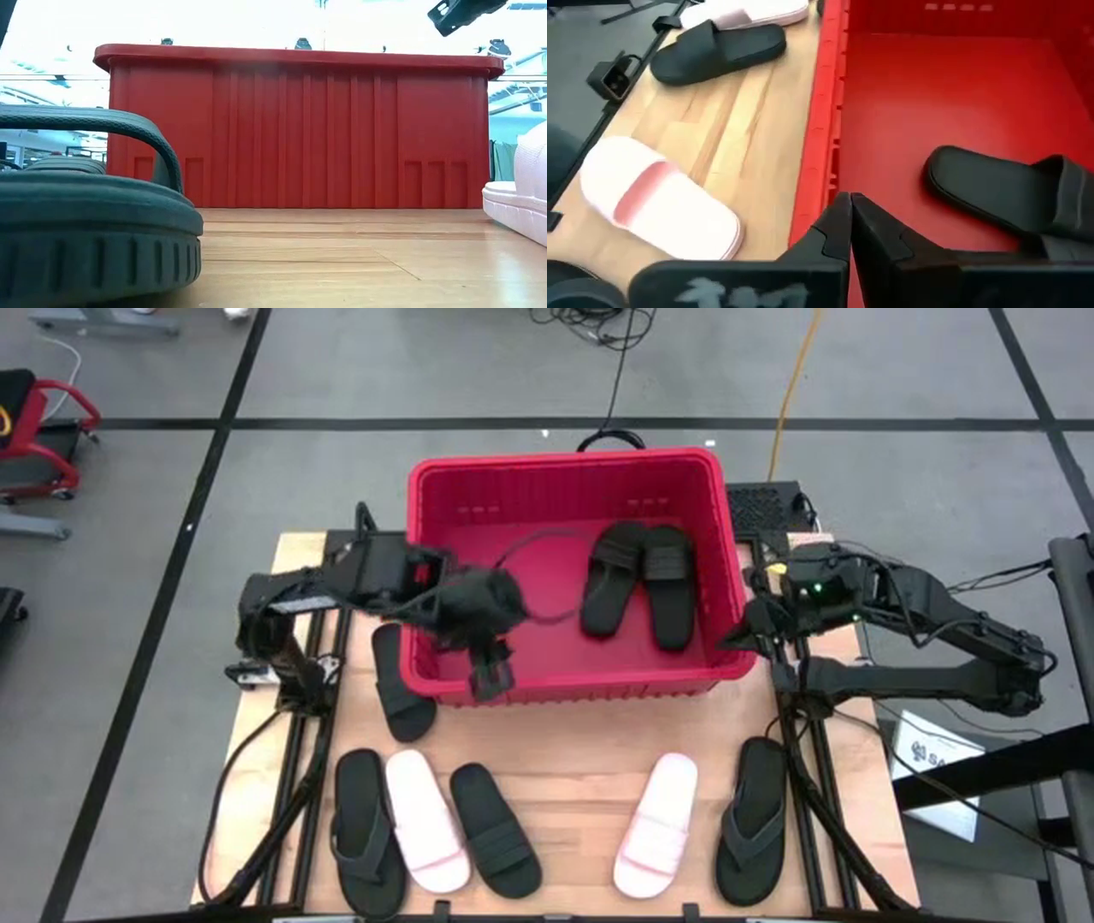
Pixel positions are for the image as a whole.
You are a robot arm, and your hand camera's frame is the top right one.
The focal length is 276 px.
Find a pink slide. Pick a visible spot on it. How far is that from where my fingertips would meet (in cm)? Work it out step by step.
Where the fingertips would meet: at (848, 202), depth ≈ 10.9 cm
Pink slide: at (654, 208), depth ≈ 33.9 cm
Ahead = object depth − fingertip depth = 33.9 − 10.9 = 23.0 cm
Right of the fingertips ≈ -21.8 cm
Down from the fingertips ≈ 4.7 cm
Total distance = √(ahead² + right² + down²) = √(23.0² + (-21.8)² + 4.7²) = 32.0 cm
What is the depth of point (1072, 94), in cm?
45.5
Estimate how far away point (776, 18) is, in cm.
53.4
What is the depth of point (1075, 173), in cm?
31.5
